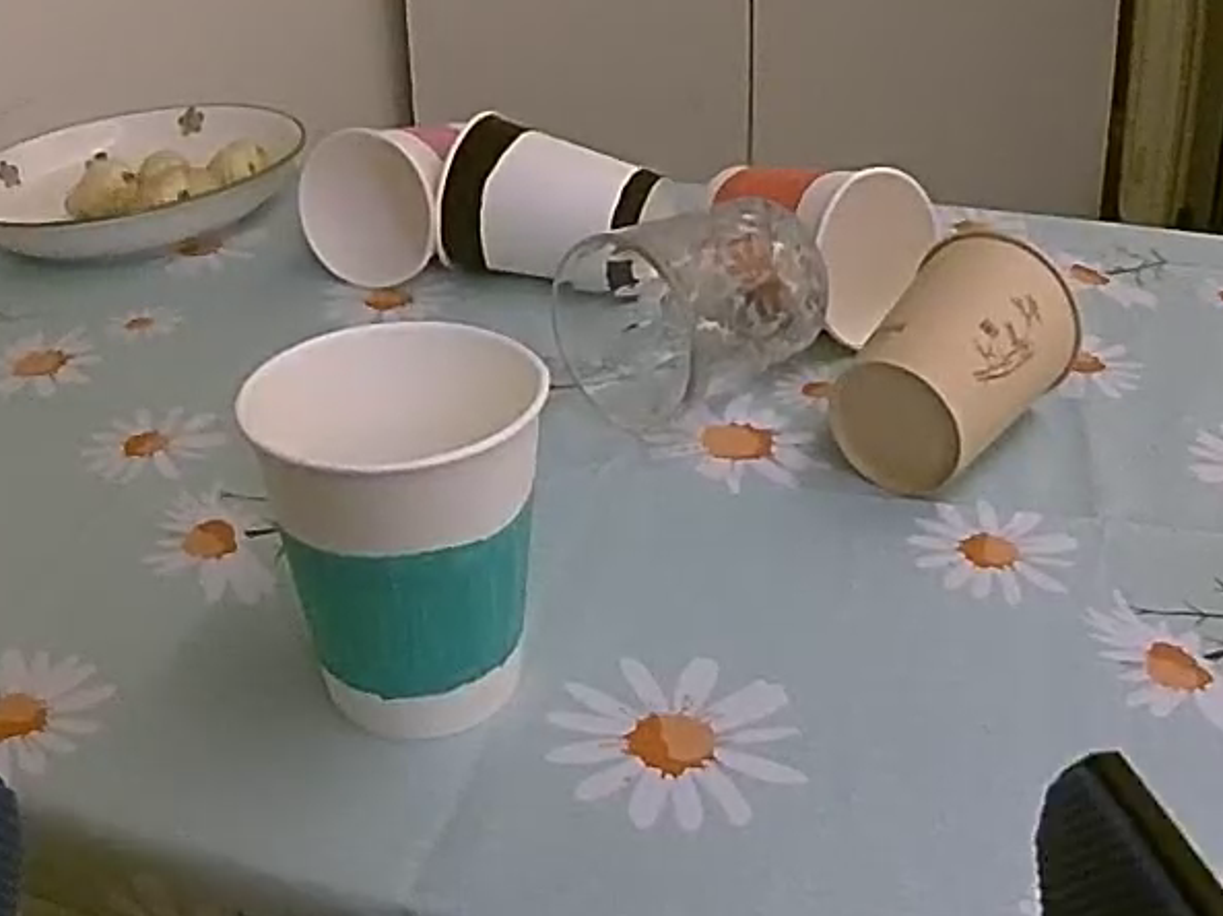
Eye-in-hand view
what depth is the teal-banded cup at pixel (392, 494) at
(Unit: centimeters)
28.0cm
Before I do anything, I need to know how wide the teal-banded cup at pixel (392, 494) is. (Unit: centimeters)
6.2cm
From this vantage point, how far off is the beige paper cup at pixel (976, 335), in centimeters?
40.3cm
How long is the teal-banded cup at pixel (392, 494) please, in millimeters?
107mm
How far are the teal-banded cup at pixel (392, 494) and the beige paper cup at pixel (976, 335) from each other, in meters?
0.222m
